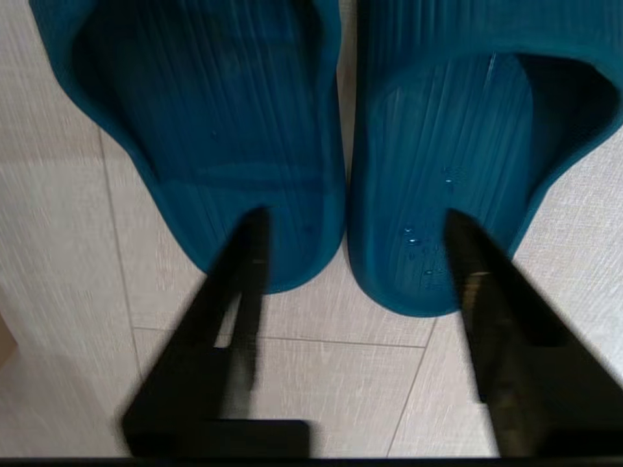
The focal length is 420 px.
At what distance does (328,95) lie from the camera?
0.191 m

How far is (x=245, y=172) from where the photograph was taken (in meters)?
0.205

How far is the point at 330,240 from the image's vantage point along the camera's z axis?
0.236 metres

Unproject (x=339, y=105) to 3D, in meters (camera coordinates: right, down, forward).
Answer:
(0.014, -0.063, 0.207)

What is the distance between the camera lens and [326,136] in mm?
200

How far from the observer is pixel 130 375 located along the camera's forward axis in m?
0.342

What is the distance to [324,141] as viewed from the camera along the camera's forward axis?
20.2 cm

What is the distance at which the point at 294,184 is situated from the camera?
0.212 meters

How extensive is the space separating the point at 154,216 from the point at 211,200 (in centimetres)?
7.6

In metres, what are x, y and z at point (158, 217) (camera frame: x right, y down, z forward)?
(-0.096, -0.010, 0.266)

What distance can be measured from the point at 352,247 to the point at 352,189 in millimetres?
38

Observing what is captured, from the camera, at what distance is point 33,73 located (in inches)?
8.63

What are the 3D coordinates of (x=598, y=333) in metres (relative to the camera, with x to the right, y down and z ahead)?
(0.217, 0.075, 0.307)

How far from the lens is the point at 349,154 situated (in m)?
0.219

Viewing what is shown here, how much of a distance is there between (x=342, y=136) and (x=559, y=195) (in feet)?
0.457
